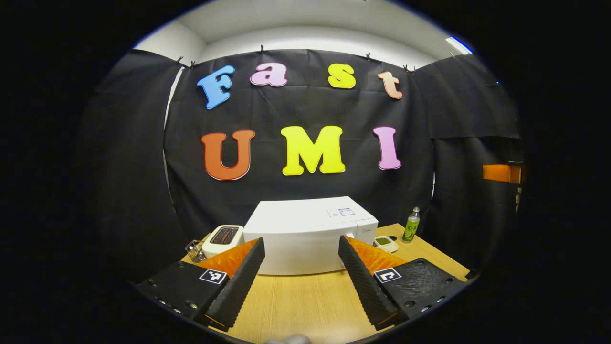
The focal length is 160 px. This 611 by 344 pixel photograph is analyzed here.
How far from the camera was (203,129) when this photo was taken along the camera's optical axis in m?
0.681

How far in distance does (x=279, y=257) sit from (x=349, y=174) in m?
0.626

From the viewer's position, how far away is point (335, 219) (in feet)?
1.415

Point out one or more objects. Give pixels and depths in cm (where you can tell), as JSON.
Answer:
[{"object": "wooden table", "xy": [305, 306]}, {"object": "microwave", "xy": [308, 236], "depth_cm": 38.1}]

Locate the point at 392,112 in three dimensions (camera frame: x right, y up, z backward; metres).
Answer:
(0.571, 0.452, -0.792)

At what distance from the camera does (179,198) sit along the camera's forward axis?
654mm

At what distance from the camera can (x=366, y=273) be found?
0.070 meters

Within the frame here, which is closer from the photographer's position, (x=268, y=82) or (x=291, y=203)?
(x=291, y=203)

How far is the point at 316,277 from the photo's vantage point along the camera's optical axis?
1.350ft

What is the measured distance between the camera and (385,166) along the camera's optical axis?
0.824 meters

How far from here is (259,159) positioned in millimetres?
769

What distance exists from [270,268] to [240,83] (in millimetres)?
1033

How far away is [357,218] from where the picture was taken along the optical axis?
42.4 cm

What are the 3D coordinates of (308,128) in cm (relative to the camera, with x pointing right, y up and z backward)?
(2.1, 28.2, -80.2)

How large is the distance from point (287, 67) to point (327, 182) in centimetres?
84.9

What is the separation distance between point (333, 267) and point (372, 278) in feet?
1.523

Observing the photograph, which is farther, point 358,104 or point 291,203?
point 358,104
